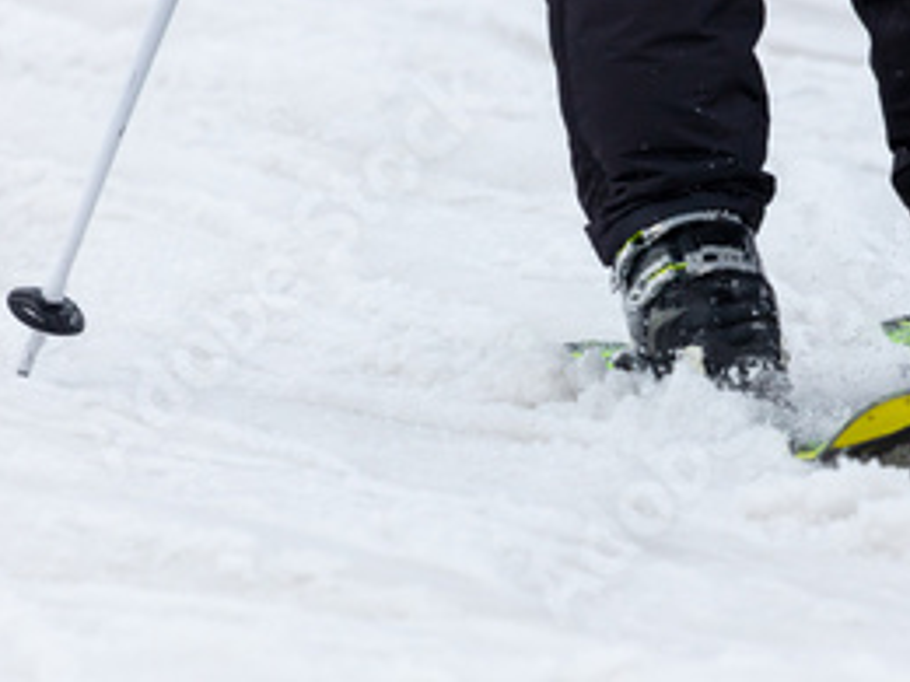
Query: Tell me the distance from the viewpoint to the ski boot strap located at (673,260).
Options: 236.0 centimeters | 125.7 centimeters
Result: 236.0 centimeters
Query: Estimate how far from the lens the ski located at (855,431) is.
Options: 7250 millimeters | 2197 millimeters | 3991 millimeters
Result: 2197 millimeters
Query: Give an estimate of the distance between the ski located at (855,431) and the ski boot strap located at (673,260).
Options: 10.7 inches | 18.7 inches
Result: 10.7 inches
